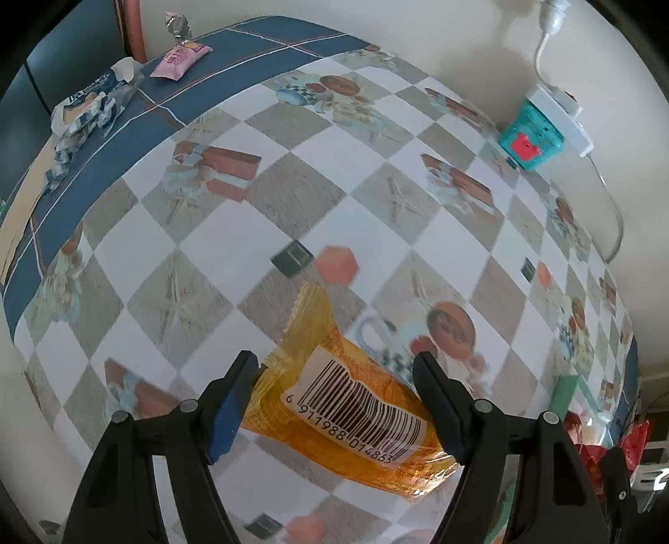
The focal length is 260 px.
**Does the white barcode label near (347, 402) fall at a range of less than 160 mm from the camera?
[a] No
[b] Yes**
b

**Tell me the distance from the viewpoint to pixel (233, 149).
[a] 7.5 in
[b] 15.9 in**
a

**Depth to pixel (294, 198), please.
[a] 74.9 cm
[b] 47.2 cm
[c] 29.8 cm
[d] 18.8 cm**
d

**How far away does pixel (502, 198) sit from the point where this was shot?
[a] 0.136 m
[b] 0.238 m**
b

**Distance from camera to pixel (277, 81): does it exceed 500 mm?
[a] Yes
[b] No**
b

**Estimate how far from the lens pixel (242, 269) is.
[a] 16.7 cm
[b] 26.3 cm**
a

